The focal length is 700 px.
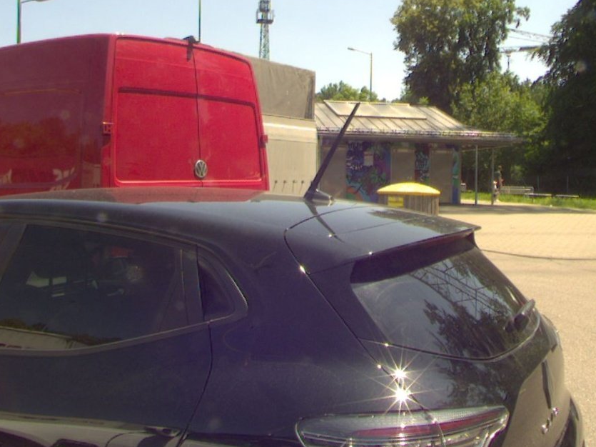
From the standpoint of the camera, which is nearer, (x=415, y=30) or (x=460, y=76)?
(x=415, y=30)

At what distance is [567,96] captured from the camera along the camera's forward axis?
162 feet

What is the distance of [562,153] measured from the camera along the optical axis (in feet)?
184

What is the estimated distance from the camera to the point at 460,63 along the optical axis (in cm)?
6248

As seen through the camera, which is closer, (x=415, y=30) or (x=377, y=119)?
(x=377, y=119)

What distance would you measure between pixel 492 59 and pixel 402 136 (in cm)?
3877

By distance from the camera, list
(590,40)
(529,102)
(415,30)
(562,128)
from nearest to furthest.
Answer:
(590,40), (562,128), (415,30), (529,102)

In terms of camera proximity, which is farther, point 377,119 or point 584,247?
point 377,119

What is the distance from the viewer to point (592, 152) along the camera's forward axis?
5287 centimetres

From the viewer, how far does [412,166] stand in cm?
2988

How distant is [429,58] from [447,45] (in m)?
2.77

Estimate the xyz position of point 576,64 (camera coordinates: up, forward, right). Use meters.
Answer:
(10.89, 48.57, 20.24)

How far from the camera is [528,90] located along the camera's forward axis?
55289 millimetres

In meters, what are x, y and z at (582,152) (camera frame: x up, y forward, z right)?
(5.21, 52.22, 22.01)

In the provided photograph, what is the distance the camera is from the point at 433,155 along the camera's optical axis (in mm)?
29959

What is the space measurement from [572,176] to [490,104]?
1298cm

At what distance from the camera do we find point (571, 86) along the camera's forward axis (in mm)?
49479

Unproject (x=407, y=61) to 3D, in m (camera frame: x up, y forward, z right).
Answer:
(15.14, 66.97, 11.25)

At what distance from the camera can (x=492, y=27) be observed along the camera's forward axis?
202 ft

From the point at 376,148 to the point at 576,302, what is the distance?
70.5 ft

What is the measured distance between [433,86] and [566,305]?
194 ft

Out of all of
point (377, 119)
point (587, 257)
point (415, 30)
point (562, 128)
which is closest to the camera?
point (587, 257)

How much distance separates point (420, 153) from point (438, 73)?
36.8m
